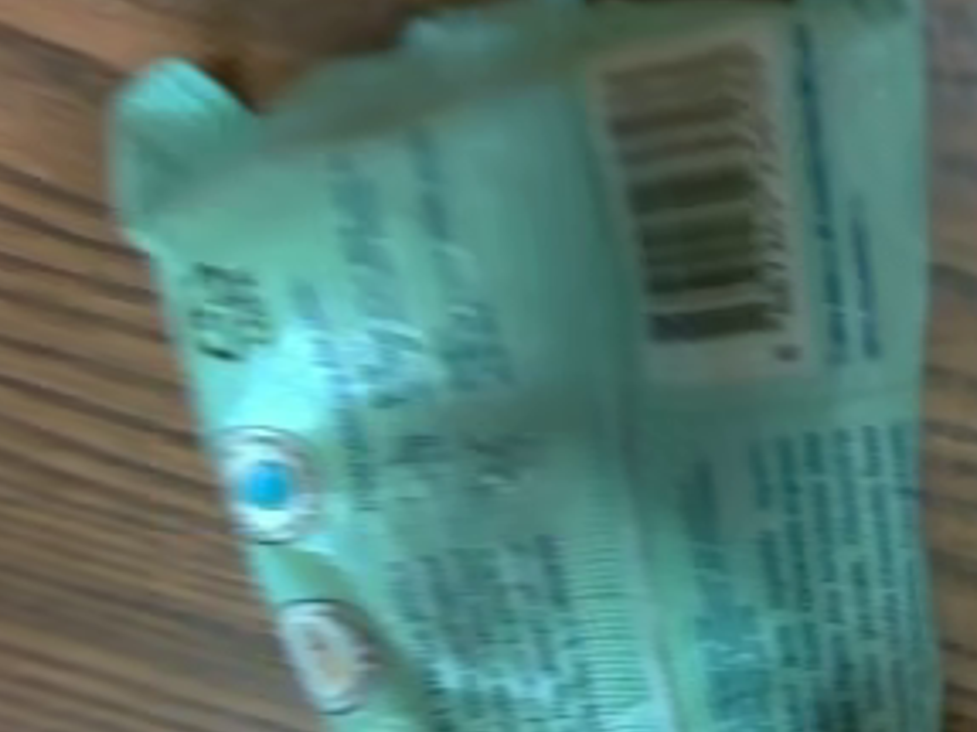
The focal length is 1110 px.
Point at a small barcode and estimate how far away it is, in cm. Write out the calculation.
Pixel: (689, 103)
Endpoints: (681, 52), (721, 339)
Span in pixels = √((721 − 681)² + (339 − 52)²) = 290 px
Real span ≈ 2.5 cm
Depth = focal length × real span ÷ span in pixels = 1110 × 2.5 ÷ 290 = 9.6 cm
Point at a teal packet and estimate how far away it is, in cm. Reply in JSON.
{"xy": [542, 257], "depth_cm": 9.9}
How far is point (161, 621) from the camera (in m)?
0.15
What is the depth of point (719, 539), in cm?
10.7
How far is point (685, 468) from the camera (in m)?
0.10
